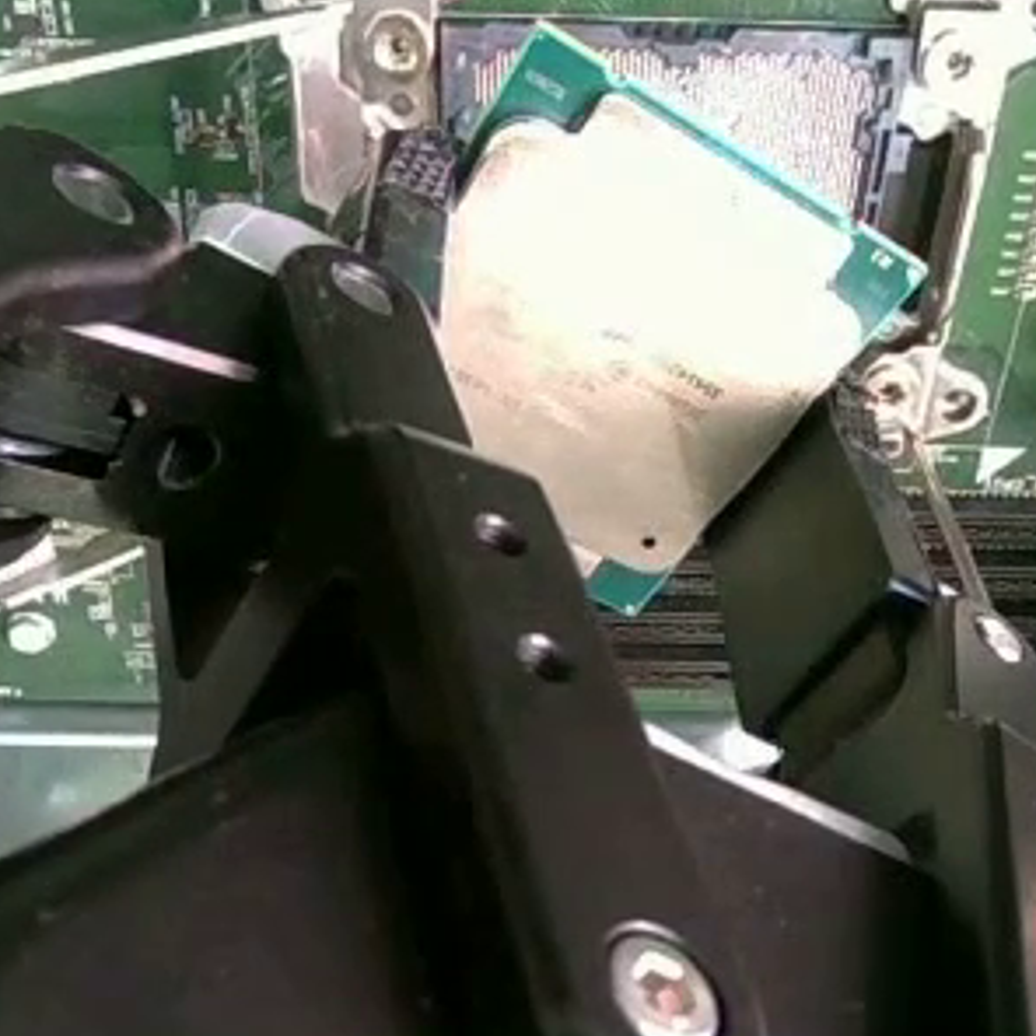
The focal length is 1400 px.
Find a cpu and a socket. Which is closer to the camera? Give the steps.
Cpu: pixel (635, 316), depth ≈ 14.6 cm
Socket: pixel (796, 127), depth ≈ 18.1 cm
Comparison: 14.6 < 18.1
Closer: cpu
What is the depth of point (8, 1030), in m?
0.059
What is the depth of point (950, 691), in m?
0.116
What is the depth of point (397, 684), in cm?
8.5
